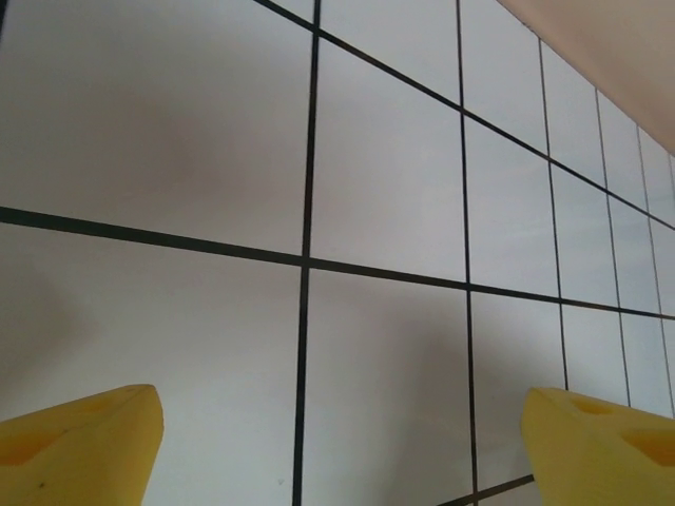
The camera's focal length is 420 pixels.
Does the spot at [236, 180] appear closer to the camera than the spot at [73, 62] in this picture?
Answer:
no
Does the spot at [156, 192] appear closer to the camera than the spot at [510, 44] in this picture?
Answer:
yes
Does the spot at [538, 258] appear closer to the camera than the spot at [589, 111] in this picture?
Answer:
yes
How far does the camera sit from the spot at [46, 224]?
Answer:
0.109 m
I'm wondering how far the spot at [46, 224] is from the spot at [538, 258].
Answer:
0.257 m
